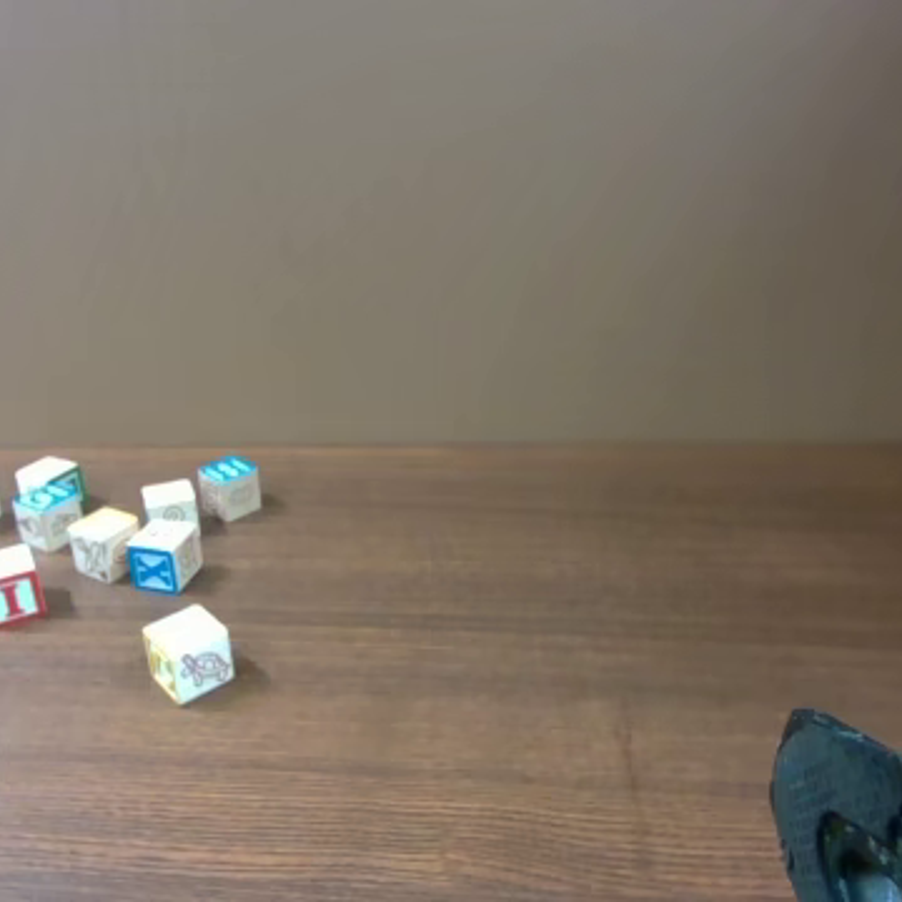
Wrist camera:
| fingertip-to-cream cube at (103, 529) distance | 0.410 m |
